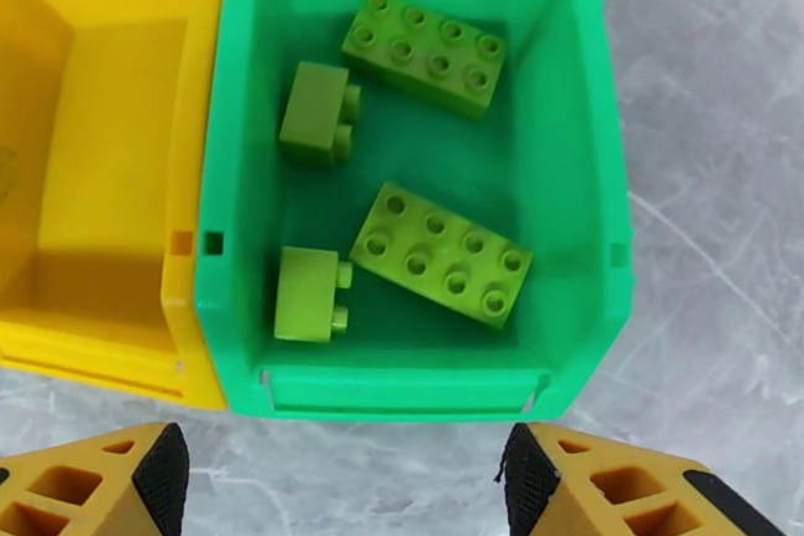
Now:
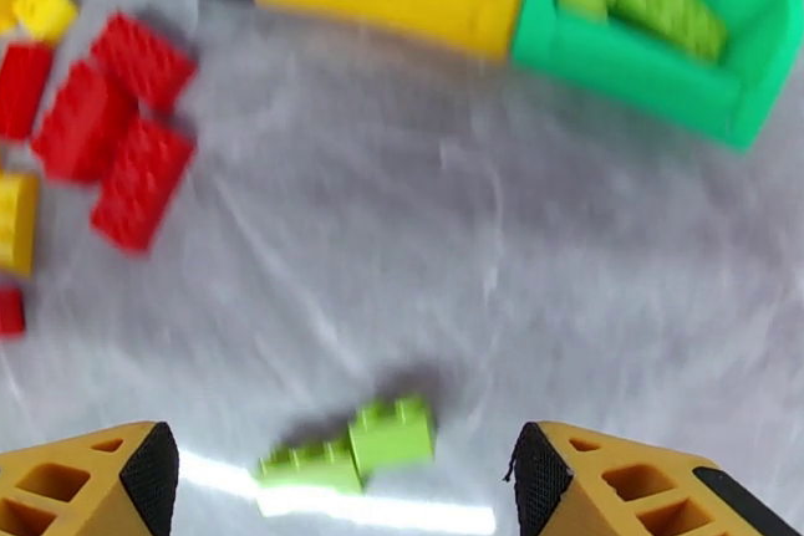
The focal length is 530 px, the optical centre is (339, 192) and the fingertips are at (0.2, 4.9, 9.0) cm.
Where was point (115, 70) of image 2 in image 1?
out of view
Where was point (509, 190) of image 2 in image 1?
[288, 500]
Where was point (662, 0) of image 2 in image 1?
[427, 257]
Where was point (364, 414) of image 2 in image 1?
out of view
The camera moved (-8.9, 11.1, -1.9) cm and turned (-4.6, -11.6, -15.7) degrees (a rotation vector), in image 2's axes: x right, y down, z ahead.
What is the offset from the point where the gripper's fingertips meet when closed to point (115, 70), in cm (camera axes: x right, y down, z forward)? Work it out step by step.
In image 1: out of view, so can't triangulate
Estimated depth ≈ 26.0 cm
Right of the camera ≈ -12.1 cm
Down from the camera ≈ -6.6 cm
From the fingertips = (right, down, depth) - fingertips = (-12.1, -6.6, 26.0) - (0.2, 4.9, 9.0) = (-12.3, -11.5, 17.0) cm
Would the fingertips close on that exact spot? no
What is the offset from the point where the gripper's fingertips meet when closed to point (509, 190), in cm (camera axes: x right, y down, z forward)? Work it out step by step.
In image 1: (288, 500)
Lens distortion: too large to triangulate
Estimated depth ≈ 22.5 cm
Right of the camera ≈ 7.5 cm
Down from the camera ≈ -0.1 cm
From the fingertips = (right, down, depth) - fingertips = (7.5, -0.1, 22.5) - (0.2, 4.9, 9.0) = (7.3, -5.0, 13.5) cm
Would the fingertips close on that exact spot? no
